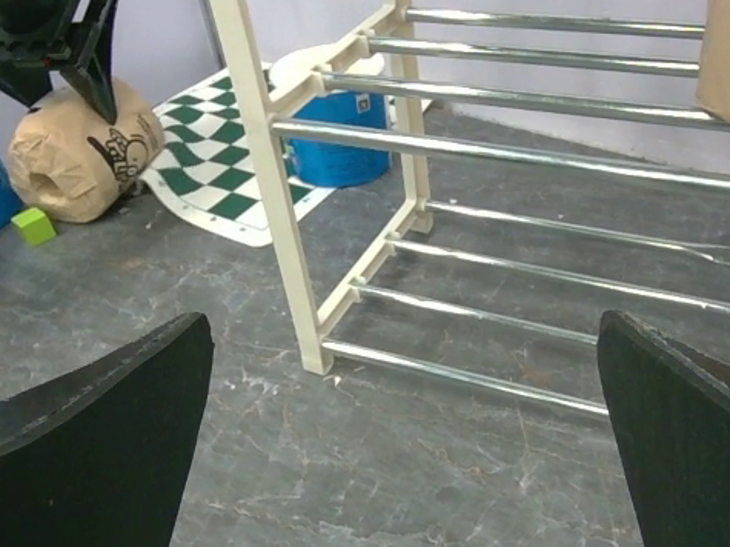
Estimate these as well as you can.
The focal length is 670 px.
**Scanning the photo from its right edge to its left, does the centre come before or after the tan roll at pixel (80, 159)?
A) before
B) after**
A

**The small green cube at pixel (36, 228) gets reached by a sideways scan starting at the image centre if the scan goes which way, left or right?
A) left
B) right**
A

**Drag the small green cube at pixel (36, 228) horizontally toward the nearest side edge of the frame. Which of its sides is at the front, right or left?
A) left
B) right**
A

